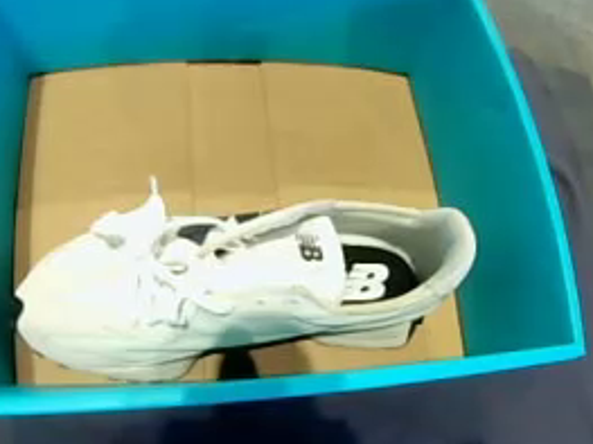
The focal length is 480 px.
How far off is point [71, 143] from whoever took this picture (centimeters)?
Around 35.9 centimeters.
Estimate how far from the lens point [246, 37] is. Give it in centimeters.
Around 38.9 centimeters.
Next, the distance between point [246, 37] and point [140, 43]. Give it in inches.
Around 3.5 inches.
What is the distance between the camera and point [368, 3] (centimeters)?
Around 36.1 centimeters.
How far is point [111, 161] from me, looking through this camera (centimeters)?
Around 36.0 centimeters.
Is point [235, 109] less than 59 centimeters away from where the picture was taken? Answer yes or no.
Yes.
